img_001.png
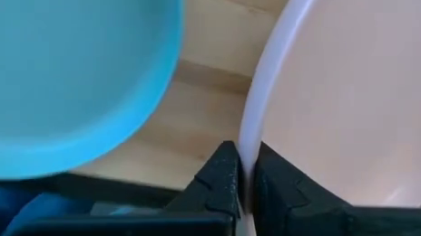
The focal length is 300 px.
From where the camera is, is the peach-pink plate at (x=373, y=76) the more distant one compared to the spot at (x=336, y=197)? yes
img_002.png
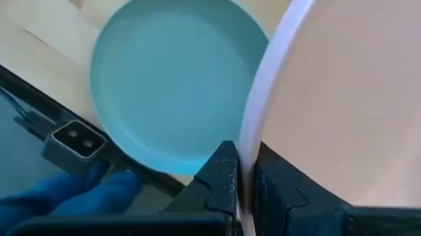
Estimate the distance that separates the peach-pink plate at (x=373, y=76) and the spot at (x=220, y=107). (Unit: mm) 179 mm
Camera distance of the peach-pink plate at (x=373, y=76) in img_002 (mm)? 140 mm
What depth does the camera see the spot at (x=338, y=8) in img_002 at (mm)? 110 mm
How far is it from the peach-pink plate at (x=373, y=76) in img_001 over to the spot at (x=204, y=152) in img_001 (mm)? 114 mm
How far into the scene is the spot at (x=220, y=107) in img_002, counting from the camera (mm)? 305 mm
